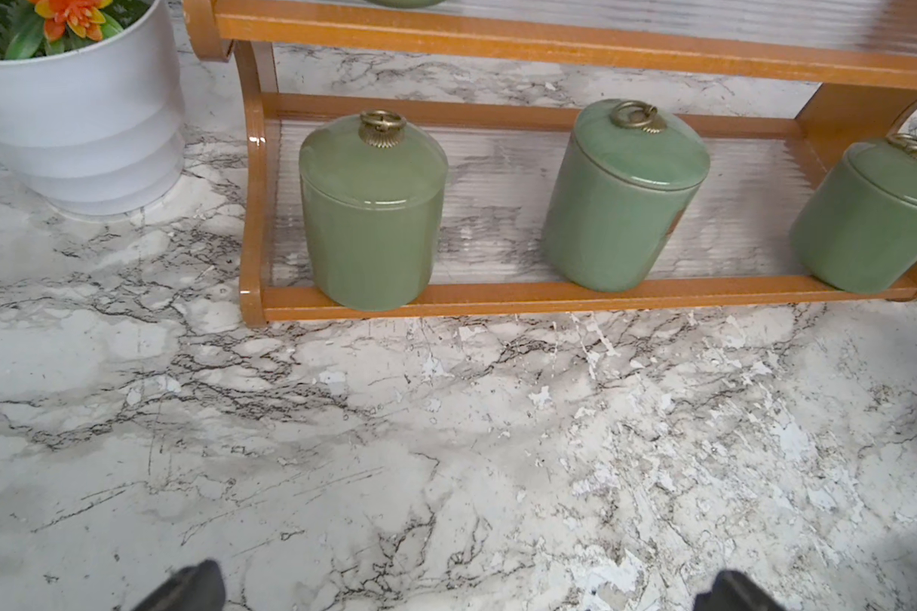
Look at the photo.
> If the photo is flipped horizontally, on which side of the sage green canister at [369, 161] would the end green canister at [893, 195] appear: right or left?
Left.
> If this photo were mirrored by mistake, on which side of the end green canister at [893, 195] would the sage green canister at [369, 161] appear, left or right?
Right.
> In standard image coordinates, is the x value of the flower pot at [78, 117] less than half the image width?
Yes.
